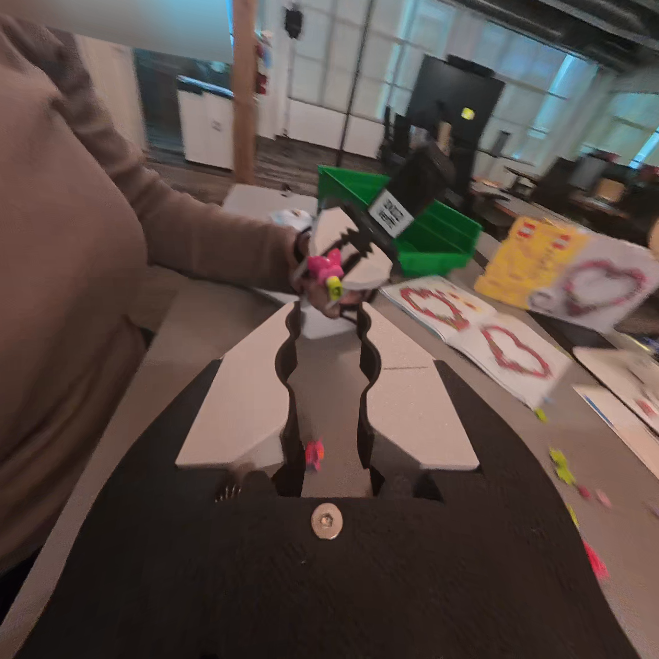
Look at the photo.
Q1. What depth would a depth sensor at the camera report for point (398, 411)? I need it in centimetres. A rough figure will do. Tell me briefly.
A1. Estimated at 8 centimetres.

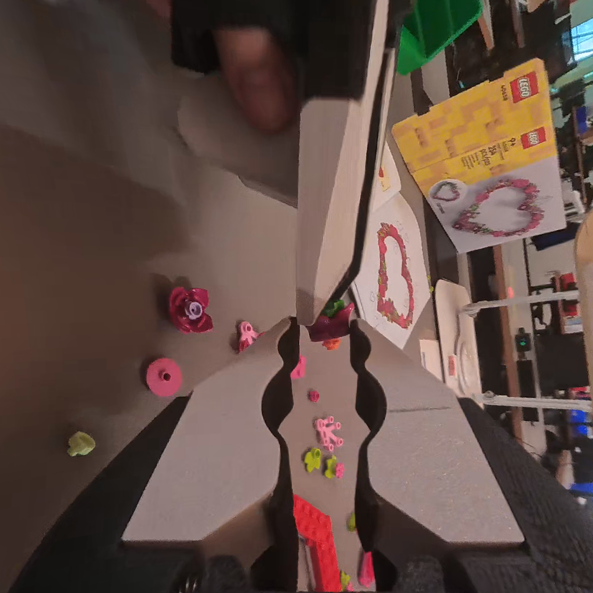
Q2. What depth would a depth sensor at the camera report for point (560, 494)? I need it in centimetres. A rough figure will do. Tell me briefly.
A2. Estimated at 6 centimetres.

